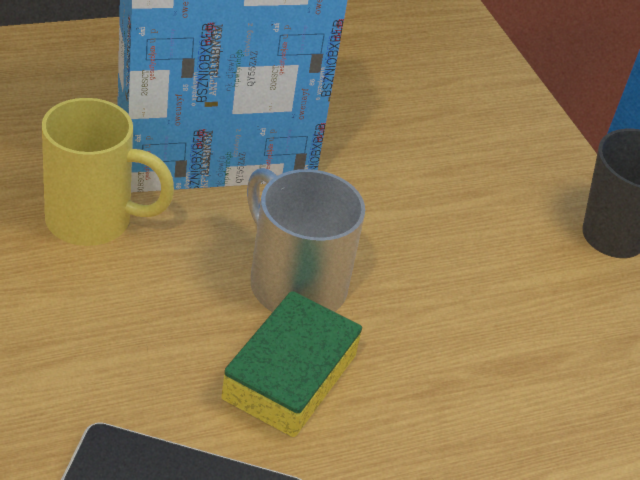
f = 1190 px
**what depth is the sponge at (291,363) at
Roughly is fine. Use a full sentence.**
The sponge at (291,363) has a depth from the camera of 84 centimetres.

**The sponge at (291,363) and the surface at (321,123): distance? Roughly is fine. Use a full sentence.**
The distance separating the sponge at (291,363) and the surface at (321,123) is roughly 24 centimetres.

**Tell me the distance from the viewpoint to the mug at (297,254). Roughly is fine. Use a full sentence.**
The mug at (297,254) sits 87 centimetres from the camera.

**Work out how far the mug at (297,254) is from the surface at (228,170). Roughly is fine. Use a full sentence.**
The mug at (297,254) and the surface at (228,170) sit about 16 centimetres from each other.

**what is distance of the surface at (122,213) to the camera
Roughly is fine. Use a full sentence.**
The distance from the camera to the surface at (122,213) comes out to 94 centimetres.

